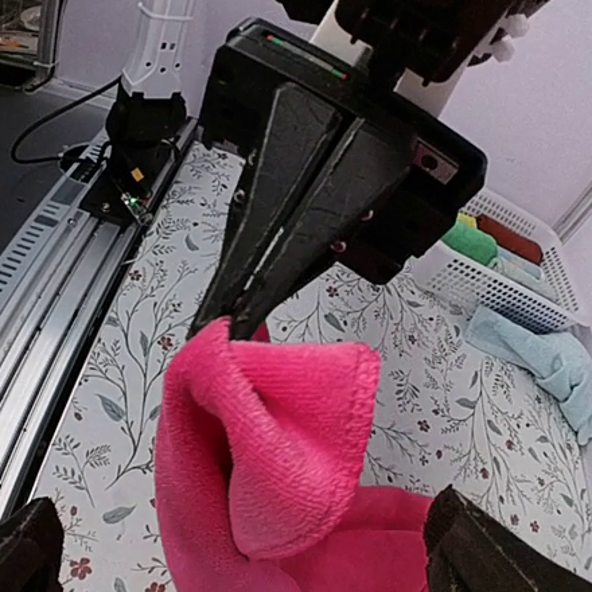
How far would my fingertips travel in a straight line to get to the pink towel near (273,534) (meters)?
approx 0.015 meters
